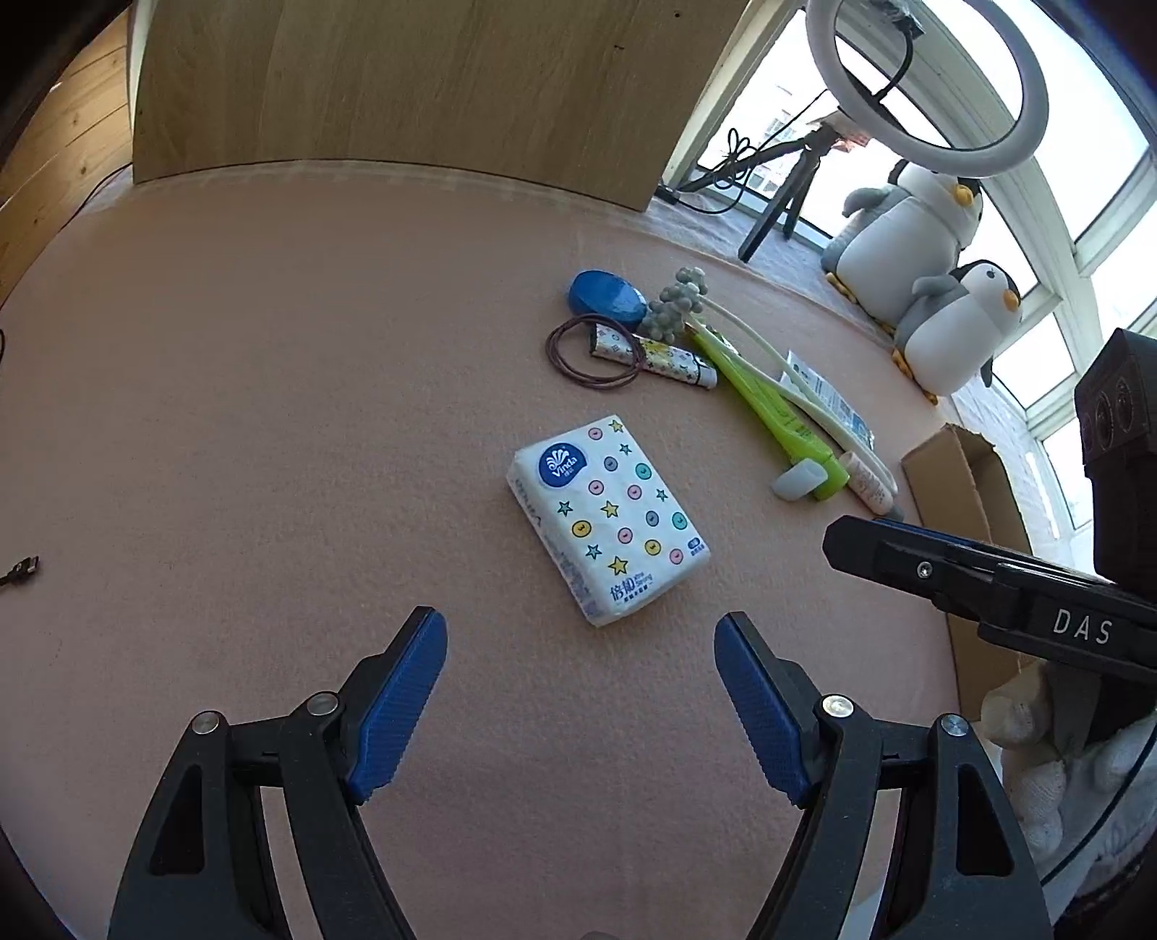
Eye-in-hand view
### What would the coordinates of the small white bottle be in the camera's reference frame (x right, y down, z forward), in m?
(0.207, -0.008, 0.269)

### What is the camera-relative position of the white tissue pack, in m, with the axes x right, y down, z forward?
(0.010, 0.009, 0.167)

